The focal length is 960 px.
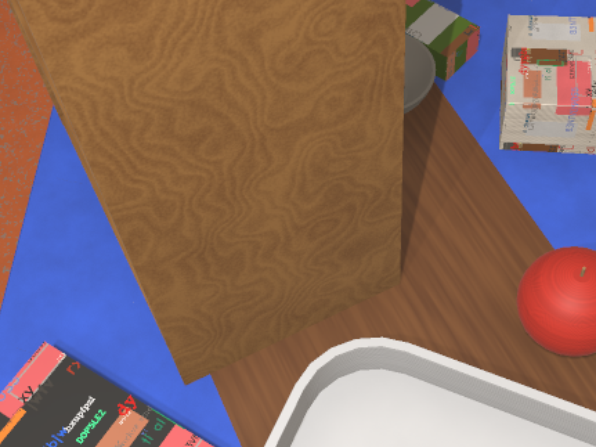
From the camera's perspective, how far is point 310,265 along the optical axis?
0.711m

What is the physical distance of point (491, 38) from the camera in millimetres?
947

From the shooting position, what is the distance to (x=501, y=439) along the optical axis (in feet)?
2.348

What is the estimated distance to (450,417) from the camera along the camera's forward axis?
0.729 metres

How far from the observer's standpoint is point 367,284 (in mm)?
775

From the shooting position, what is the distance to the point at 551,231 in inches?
32.21

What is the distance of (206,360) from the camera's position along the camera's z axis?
0.749 m

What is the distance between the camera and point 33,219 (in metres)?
0.869

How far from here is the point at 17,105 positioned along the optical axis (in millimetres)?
2195
